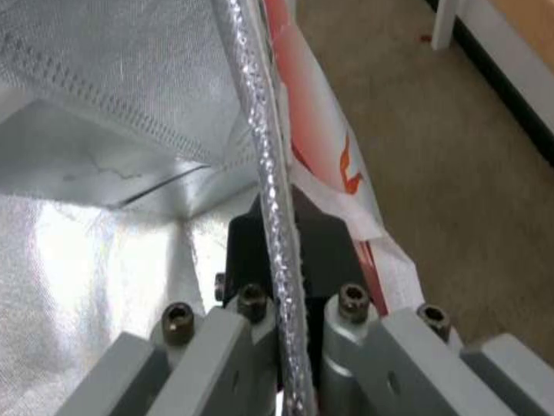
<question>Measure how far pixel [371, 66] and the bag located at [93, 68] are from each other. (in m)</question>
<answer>1.182 meters.</answer>
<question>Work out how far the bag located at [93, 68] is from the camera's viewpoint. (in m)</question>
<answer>0.150 meters.</answer>
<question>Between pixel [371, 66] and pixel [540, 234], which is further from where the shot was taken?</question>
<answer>Pixel [371, 66].</answer>
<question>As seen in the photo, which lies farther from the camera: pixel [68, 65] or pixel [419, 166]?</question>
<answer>Pixel [419, 166].</answer>
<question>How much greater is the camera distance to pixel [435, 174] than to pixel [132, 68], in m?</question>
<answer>0.866 meters.</answer>
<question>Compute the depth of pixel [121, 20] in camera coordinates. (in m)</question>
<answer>0.145 meters.</answer>
